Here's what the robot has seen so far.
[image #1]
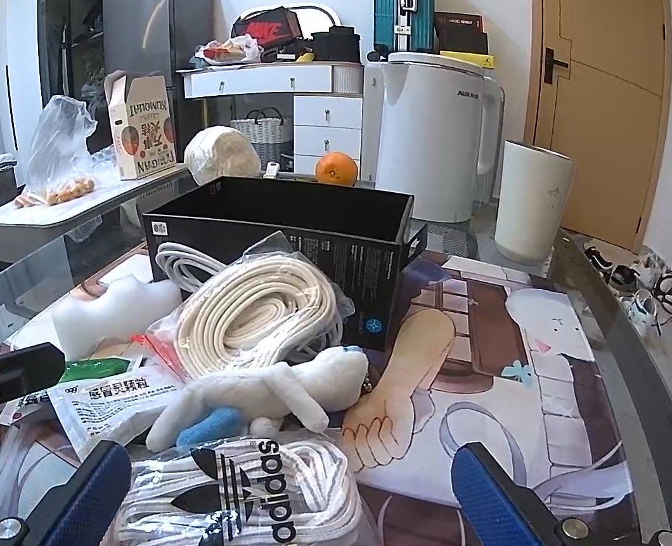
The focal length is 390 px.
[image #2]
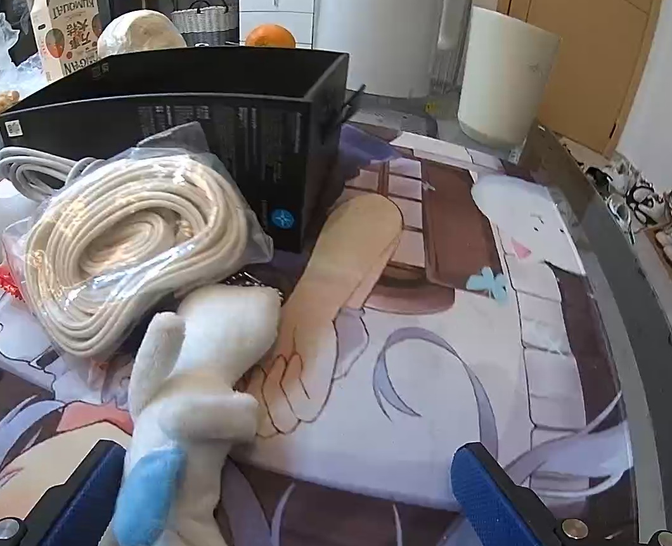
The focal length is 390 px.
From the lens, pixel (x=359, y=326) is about 0.16 metres away.
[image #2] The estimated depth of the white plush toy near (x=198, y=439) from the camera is 0.09 metres.
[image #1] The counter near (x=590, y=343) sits 0.28 metres from the camera.
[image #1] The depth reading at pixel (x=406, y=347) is 0.26 metres.
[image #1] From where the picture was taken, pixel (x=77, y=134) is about 0.95 metres away.
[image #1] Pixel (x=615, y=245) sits 2.04 metres from the camera.
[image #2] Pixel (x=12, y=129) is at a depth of 0.15 metres.
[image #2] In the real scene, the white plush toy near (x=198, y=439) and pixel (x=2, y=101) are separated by 1.14 metres, point to point.
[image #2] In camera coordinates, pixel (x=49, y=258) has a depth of 0.12 metres.
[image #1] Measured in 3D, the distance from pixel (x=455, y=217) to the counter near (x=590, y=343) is 0.28 metres.
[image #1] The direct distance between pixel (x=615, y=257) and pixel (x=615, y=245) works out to 0.33 metres.
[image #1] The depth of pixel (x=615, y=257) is 1.80 metres.
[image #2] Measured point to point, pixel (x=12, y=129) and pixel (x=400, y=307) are 0.22 metres apart.
